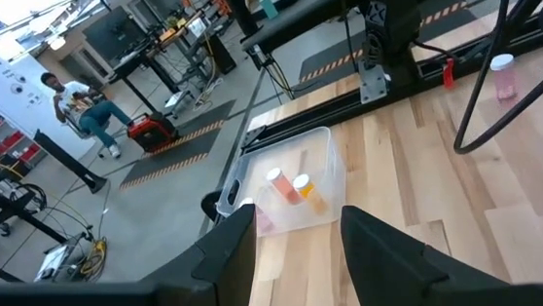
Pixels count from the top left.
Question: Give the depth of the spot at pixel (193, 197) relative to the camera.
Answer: around 2493 mm

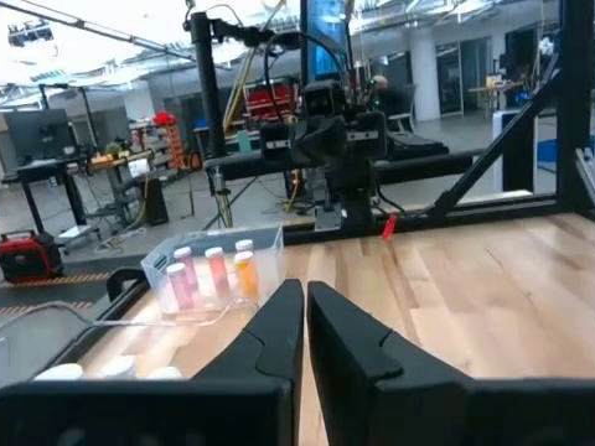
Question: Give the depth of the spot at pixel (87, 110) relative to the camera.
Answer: around 3806 mm

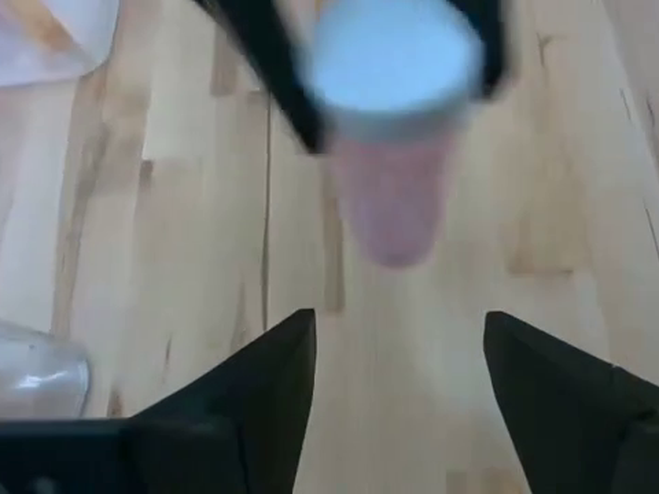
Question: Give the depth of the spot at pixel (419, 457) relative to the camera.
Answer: around 208 mm

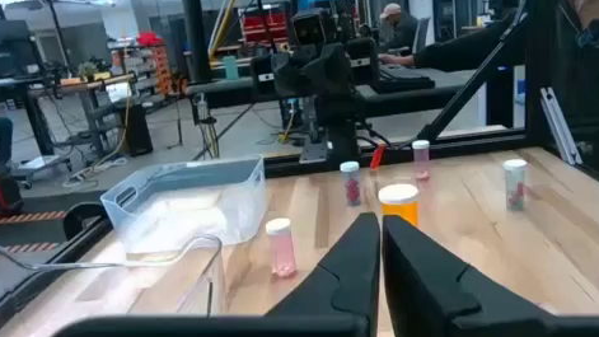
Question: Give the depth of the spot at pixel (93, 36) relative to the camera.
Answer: around 3833 mm

